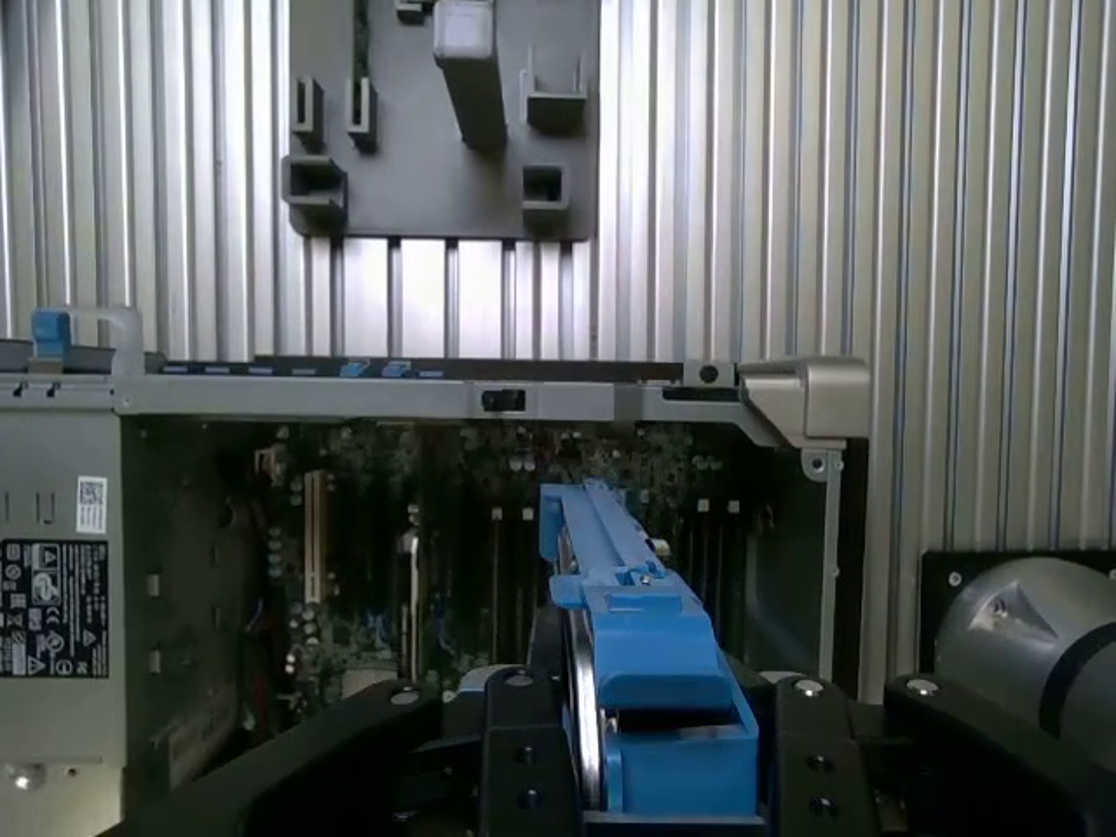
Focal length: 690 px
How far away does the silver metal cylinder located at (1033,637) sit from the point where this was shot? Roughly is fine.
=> 17 inches, roughly.
